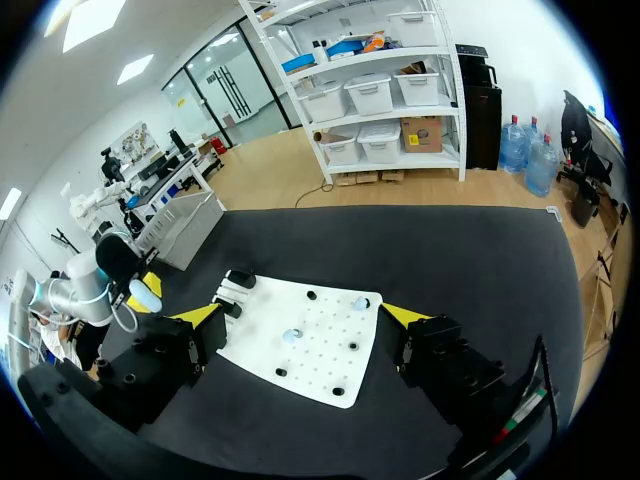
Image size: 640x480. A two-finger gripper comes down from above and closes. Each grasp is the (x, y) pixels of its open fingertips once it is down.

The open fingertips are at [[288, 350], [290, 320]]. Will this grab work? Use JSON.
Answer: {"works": true}

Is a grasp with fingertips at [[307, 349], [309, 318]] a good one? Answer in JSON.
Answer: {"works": false, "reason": "misses"}

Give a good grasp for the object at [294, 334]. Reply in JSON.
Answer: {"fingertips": [[292, 324], [292, 345]]}

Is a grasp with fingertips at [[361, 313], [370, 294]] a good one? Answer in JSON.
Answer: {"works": true}

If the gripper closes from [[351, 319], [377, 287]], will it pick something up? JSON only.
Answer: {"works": true}

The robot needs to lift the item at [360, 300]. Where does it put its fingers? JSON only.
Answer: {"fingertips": [[355, 316], [373, 290]]}

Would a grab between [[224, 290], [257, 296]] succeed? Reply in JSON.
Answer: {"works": false, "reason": "slips"}

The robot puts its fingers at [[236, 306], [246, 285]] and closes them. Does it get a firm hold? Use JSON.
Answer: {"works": false, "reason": "finger_hits_object"}

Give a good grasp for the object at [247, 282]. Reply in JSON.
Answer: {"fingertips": [[229, 283], [261, 281]]}

